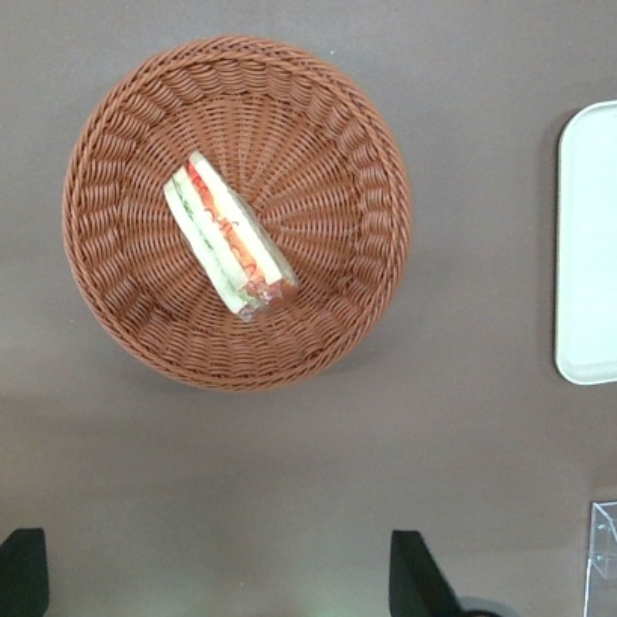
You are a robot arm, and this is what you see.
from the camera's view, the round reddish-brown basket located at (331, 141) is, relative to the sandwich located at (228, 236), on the right.
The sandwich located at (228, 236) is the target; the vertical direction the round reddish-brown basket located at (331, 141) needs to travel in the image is down.
